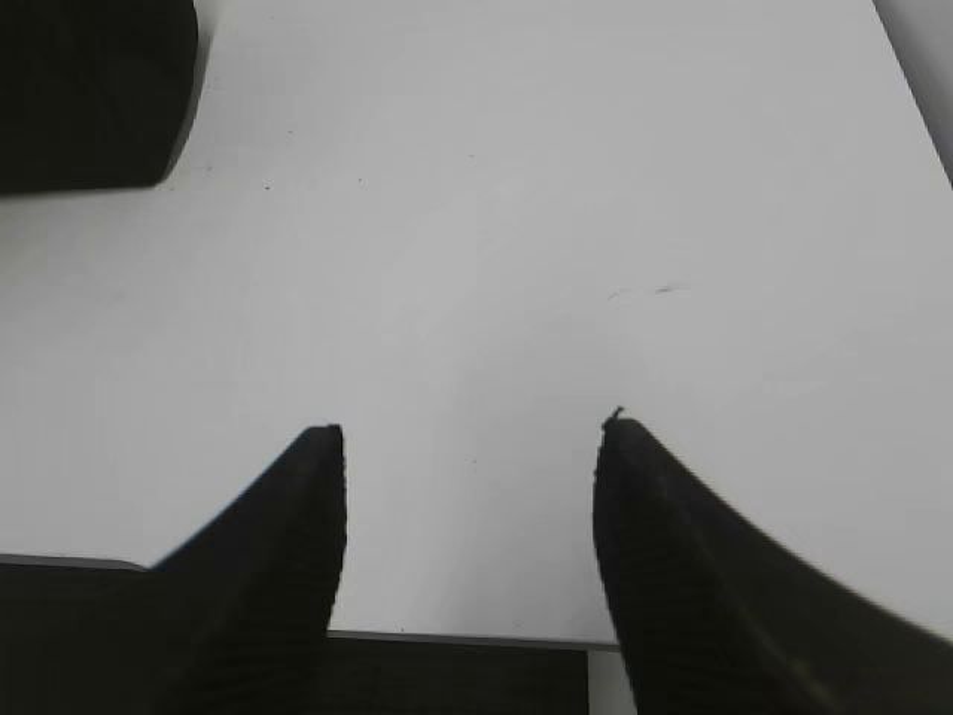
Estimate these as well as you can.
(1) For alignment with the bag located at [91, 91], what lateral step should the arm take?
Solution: left: 190 mm
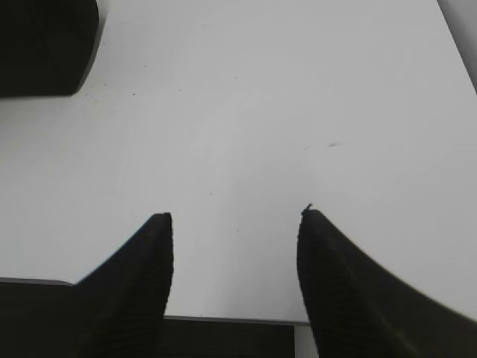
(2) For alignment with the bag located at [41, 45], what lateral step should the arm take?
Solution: left: 194 mm
